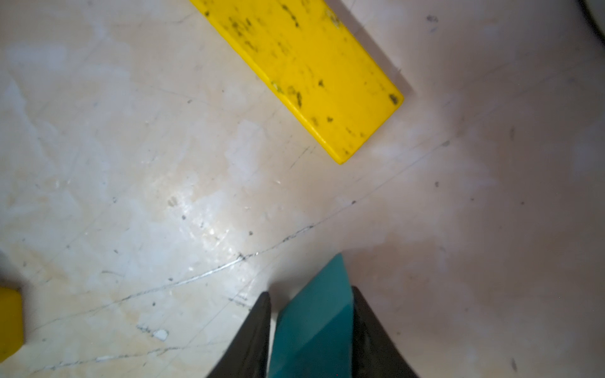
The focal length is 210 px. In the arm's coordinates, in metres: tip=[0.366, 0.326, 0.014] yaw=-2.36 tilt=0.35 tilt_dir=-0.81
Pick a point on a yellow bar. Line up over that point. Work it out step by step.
Yellow bar: pixel (290, 38)
Going straight down, the gripper lands at: (304, 307)
Error right in the picture ≈ -0.005 m
Error up in the picture ≈ 0.100 m
Picture right, in the arm's axes = (cos(yaw), sin(yaw)) = (cos(-2.36), sin(-2.36)) = (-0.710, -0.704)
Picture up, in the arm's axes = (-sin(yaw), cos(yaw)) = (0.704, -0.710)
Move = error right · picture right + error up · picture up = -0.005 · (-0.710, -0.704) + 0.100 · (0.704, -0.710) = (0.074, -0.067) m
Goal = tip + move = (0.366, 0.326) + (0.074, -0.067) = (0.440, 0.259) m
Length of the move = √(0.074² + (-0.067)²) = 0.100 m
Lined up before moving (within 0.02 m)? 0.100 ≥ 0.02, so no
